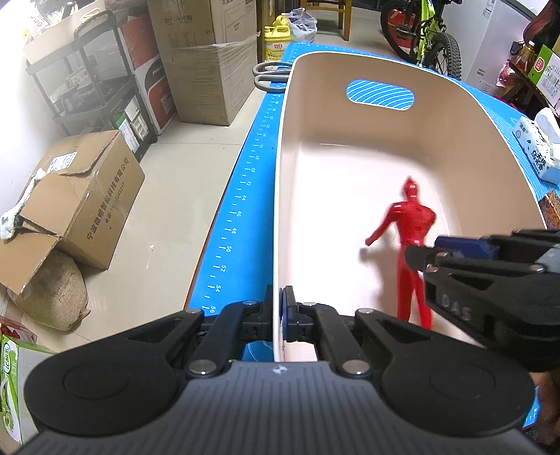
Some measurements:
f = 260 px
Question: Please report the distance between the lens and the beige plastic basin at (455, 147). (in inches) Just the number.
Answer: 9.5

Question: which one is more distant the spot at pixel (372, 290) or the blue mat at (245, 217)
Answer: blue mat at (245, 217)

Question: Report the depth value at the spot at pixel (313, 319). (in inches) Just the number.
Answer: 3.9

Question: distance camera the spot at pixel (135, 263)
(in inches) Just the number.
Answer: 28.2

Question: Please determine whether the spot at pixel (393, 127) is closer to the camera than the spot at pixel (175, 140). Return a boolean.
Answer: True

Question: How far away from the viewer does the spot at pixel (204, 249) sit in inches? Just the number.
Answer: 9.7

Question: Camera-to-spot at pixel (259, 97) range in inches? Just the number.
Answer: 43.3

